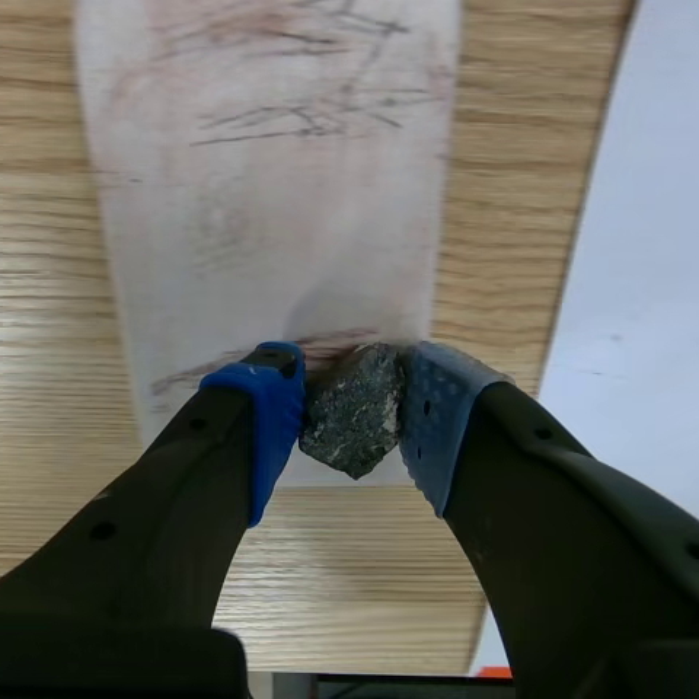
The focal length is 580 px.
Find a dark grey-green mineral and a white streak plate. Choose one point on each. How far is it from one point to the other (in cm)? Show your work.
Dark grey-green mineral: at (354, 423), depth ≈ 12.9 cm
White streak plate: at (270, 219), depth ≈ 10.1 cm
Offset across the image ≈ 4.3 cm
Depth offset = 12.9 − 10.1 = 2.8 cm
Total distance = √(offset across the image² + depth offset²) = √(4.3² + 2.8²) = 5.1 cm
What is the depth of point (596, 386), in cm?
13.2
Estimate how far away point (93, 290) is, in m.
0.121
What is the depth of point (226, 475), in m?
0.098
